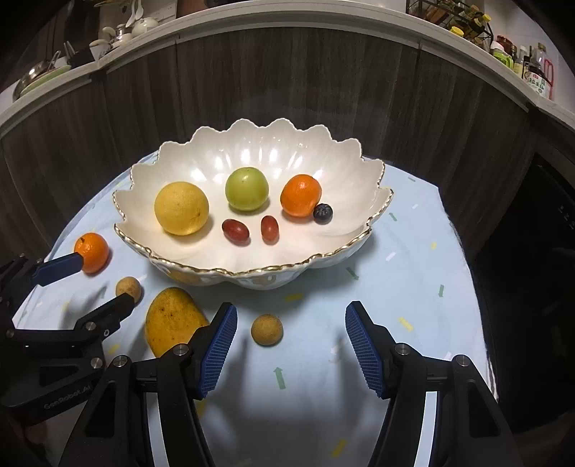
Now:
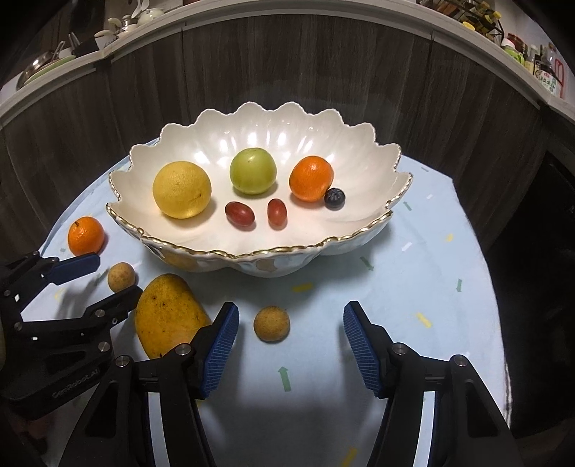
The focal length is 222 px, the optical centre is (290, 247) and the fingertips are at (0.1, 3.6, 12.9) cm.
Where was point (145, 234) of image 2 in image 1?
[154, 254]
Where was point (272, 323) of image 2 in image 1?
[267, 329]
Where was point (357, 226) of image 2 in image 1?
[341, 242]
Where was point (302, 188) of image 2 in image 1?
[292, 205]
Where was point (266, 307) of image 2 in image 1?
[261, 315]
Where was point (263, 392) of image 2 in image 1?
[260, 391]
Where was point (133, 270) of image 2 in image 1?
[139, 283]
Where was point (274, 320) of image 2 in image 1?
[269, 327]
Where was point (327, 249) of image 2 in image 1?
[313, 264]
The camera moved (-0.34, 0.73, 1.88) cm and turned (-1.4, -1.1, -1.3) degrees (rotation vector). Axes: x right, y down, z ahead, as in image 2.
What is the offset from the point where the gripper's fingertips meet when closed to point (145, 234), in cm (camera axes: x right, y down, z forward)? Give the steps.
Match in image 1: (154, 254)
Lens distortion: significant, but it mostly cancels in the depth
Corrected for the turn = (154, 254) rotated by (1.4, 1.1, 1.3) degrees = (160, 246)
Shift in x = 160 − 145 = 15 px
Pixels from centre = 160 − 290 = -130 px
Depth = (focal length × move right − pixels from centre × move ahead) / shift = (222 × (-0.34) − (-130) × 1.88) / 15 = (-75.48 − (-244.4)) / 15 = 168.92 / 15 = 11.3 cm
Right of the camera ≈ -8.8 cm
Down from the camera ≈ -0.8 cm
From the fingertips = (right, down, depth) − fingertips = (-8.8, -0.8, 11.3) − (0.1, 3.6, 12.9) = (-8.9, -4.4, -1.6) cm
If I closed now, would that point be between the fingertips? no
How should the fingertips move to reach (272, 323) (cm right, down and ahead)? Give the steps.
Match in image 1: (267, 329)
Lens distortion: small
Corrected for the turn = (267, 329) rotated by (1.4, 1.1, 1.3) degrees = (270, 322)
Shift in x = 270 − 272 = -2 px, too small to triangulate
Depth by eye ≈ 12.6 cm
Right of the camera ≈ -1.1 cm
Down from the camera ≈ 4.6 cm
From the fingertips = (right, down, depth) − fingertips = (-1.1, 4.6, 12.6) − (0.1, 3.6, 12.9) = (-1.2, 1.0, -0.3) cm
If I closed now, would that point be between the fingertips? yes
